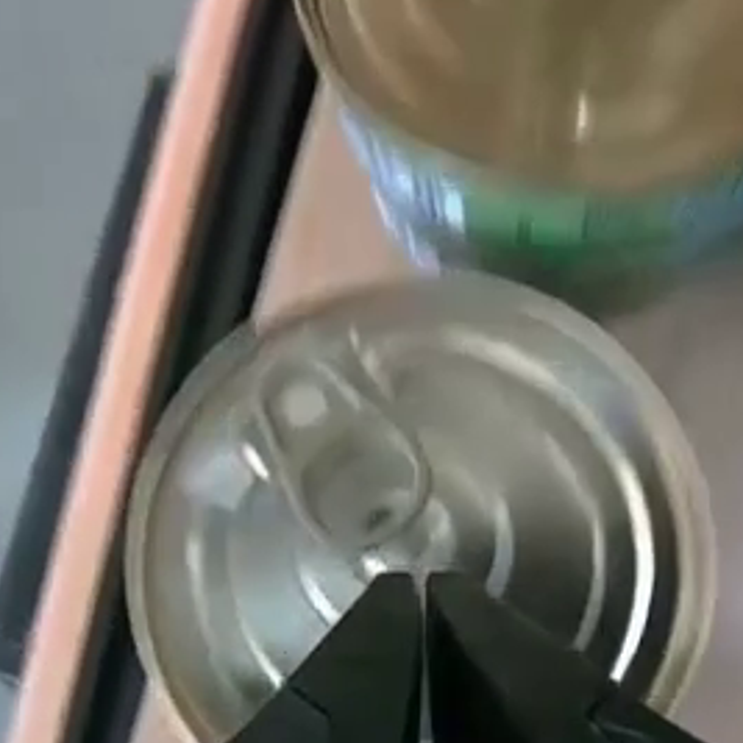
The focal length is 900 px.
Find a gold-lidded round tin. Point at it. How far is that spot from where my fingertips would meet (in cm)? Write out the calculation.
Where the fingertips would meet: pixel (422, 609), depth ≈ 11.0 cm
Gold-lidded round tin: pixel (427, 429), depth ≈ 12.5 cm
Forward = object depth - fingertip depth = 12.5 - 11.0 = 1.5 cm
Right of the fingertips ≈ 0.2 cm
Down from the fingertips ≈ -2.2 cm
Total distance = √(forward² + right² + down²) = √(1.5² + 0.2² + (-2.2)²) = 2.7 cm
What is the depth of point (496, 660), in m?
0.080
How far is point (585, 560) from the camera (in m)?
0.119
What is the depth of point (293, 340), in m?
0.127
